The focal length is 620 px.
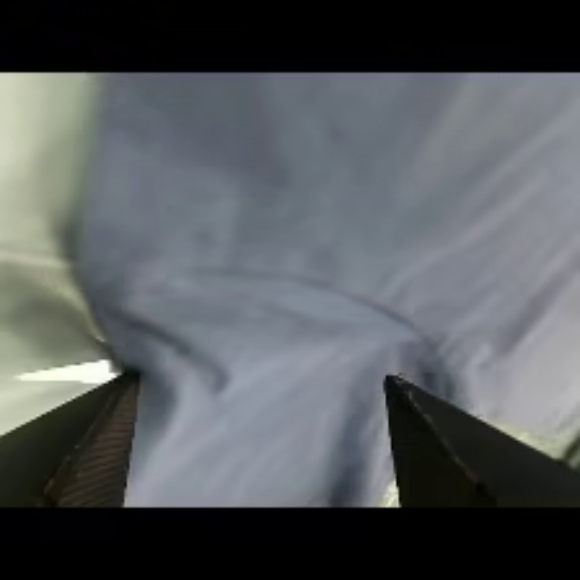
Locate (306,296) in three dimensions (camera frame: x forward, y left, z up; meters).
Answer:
(0.227, -0.013, 0.001)

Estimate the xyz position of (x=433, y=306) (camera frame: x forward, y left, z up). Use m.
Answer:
(0.298, -0.078, -0.003)

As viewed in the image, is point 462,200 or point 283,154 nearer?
point 283,154

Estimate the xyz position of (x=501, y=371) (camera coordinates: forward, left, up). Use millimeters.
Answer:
(414, -153, -48)

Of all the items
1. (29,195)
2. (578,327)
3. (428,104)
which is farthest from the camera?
(578,327)

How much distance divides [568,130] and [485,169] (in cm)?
6.1

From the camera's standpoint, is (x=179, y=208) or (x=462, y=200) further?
(x=462, y=200)

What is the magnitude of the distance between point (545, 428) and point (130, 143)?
54.7cm

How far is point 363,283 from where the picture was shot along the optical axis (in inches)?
9.72

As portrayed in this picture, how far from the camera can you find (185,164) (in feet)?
0.53

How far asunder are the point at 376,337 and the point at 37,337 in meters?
0.16

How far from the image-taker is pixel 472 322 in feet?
1.11

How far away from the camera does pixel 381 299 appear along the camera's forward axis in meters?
0.26

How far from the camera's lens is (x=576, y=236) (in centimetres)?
36.9

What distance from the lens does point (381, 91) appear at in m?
0.19

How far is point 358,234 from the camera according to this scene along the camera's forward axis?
0.23 m

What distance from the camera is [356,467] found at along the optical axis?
343 mm

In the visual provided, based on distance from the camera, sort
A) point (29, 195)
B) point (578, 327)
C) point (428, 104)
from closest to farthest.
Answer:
1. point (29, 195)
2. point (428, 104)
3. point (578, 327)

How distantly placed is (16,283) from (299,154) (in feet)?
0.29

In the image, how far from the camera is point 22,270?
5.94 inches

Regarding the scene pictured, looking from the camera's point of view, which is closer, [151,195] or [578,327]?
[151,195]

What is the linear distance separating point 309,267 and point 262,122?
6.3 centimetres

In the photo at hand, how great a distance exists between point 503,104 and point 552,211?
0.349 ft
